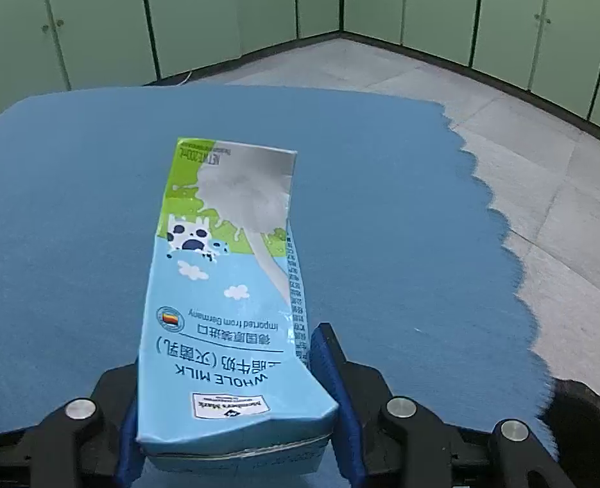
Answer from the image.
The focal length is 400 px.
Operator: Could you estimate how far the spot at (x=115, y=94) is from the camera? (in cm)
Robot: 41.5cm.
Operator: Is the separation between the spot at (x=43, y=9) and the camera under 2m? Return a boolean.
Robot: True
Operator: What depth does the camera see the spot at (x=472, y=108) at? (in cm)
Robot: 162.2cm.
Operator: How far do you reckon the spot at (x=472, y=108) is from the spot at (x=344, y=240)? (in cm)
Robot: 170.6cm.
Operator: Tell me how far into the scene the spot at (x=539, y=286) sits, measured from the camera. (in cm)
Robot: 87.9cm.
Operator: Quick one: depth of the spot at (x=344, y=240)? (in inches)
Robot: 9.3in.
